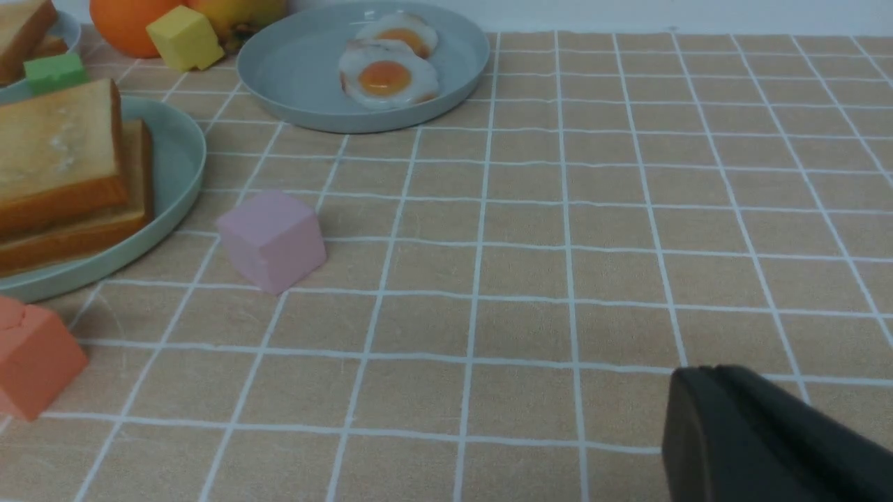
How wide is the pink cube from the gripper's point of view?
5.1cm
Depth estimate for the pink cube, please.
30.1cm
